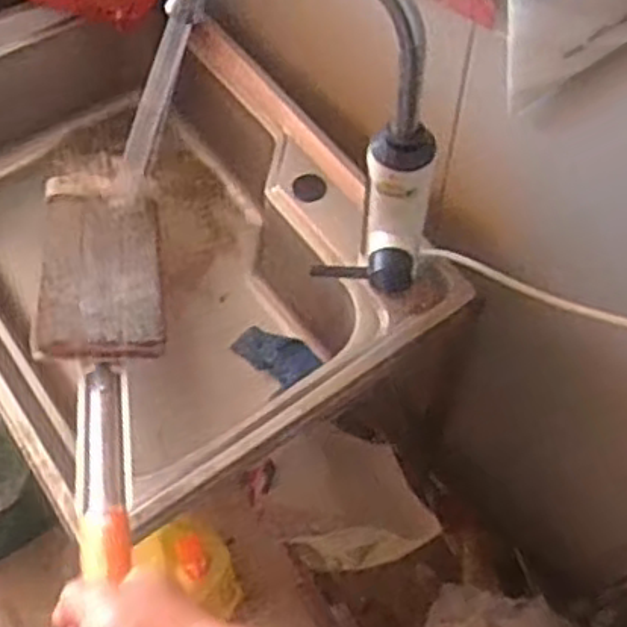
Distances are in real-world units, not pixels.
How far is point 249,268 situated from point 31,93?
1.201ft

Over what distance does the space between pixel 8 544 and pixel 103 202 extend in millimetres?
747

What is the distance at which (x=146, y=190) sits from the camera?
0.952m

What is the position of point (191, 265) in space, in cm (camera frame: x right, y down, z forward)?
(-15.7, -6.3, 113.4)

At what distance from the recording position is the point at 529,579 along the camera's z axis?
1.484 m

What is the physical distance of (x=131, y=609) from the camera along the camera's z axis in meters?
0.518

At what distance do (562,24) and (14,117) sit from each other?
0.758m

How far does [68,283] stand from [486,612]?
33.24 inches

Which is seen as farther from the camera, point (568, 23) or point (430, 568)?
point (430, 568)

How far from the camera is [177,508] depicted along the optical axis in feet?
2.648

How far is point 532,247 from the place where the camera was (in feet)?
3.142

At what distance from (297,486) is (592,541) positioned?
0.437 metres

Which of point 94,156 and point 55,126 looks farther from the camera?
point 55,126

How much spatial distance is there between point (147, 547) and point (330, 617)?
1.595ft

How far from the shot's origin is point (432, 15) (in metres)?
0.831

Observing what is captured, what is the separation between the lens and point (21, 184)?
1189 millimetres

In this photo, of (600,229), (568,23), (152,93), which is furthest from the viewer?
(600,229)

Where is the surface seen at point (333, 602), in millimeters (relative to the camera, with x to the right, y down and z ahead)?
(32, 438, 1386)

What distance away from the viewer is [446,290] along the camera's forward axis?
0.903m

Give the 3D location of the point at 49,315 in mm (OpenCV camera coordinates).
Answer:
(-233, 1, 779)

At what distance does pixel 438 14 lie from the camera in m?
0.824

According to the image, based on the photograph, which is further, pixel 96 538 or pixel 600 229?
pixel 600 229

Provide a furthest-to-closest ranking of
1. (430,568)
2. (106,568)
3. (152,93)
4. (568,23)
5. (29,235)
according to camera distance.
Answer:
(430,568)
(29,235)
(152,93)
(568,23)
(106,568)
